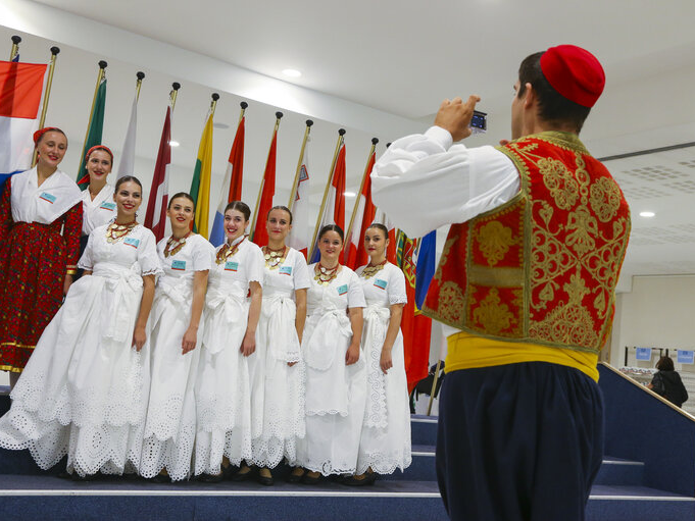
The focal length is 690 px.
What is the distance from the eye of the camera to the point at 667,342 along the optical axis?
1483cm

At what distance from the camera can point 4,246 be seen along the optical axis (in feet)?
12.9

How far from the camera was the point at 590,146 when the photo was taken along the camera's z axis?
6.93 m

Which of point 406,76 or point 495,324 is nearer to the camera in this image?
point 495,324

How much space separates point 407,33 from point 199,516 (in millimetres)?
3889

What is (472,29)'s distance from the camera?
17.4 feet

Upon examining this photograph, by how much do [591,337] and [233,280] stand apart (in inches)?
122

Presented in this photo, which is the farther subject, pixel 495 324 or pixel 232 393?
pixel 232 393

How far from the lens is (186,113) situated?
7225mm

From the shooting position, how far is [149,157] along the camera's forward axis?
903 centimetres

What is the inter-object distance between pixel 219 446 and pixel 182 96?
156 inches

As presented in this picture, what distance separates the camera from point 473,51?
5.71m

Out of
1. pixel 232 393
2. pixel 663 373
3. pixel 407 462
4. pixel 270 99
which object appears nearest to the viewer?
pixel 232 393

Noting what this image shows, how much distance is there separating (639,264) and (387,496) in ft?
37.1

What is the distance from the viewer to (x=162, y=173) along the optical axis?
549 cm

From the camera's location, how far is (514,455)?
1.24 metres

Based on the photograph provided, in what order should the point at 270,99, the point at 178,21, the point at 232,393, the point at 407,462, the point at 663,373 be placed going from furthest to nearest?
the point at 663,373 > the point at 270,99 > the point at 178,21 > the point at 407,462 > the point at 232,393

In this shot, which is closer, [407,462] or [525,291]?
[525,291]

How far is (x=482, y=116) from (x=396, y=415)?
253 cm

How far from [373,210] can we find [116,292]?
3311mm

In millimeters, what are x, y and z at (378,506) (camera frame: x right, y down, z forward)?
(184, 1479, 4135)

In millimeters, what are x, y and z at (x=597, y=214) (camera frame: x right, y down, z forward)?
(486, -89, 1348)

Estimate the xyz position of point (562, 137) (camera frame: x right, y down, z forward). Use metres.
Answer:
(0.43, -0.25, 1.39)
